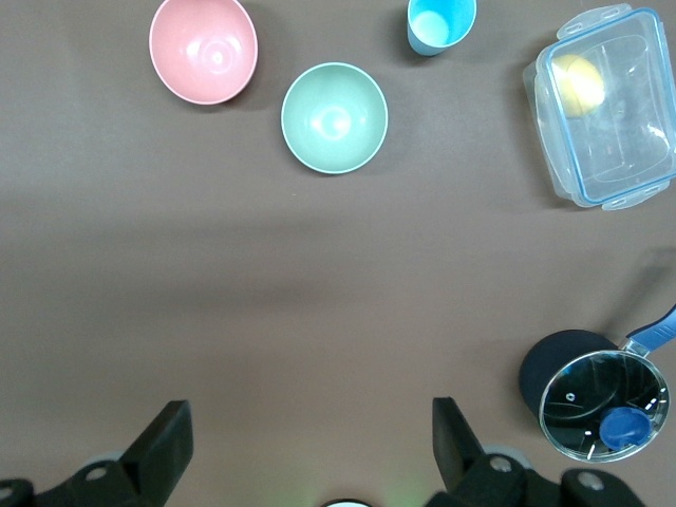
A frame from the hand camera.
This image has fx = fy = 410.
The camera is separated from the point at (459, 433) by five inches.
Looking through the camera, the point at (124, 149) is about twenty-three inches away.
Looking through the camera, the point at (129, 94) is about twenty-two inches away.
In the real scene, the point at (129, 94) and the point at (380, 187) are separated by fifteen inches, point to point.
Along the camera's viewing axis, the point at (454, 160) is twenty-three inches out.
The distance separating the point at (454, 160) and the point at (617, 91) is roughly nine inches.
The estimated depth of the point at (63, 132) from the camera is twenty-three inches.
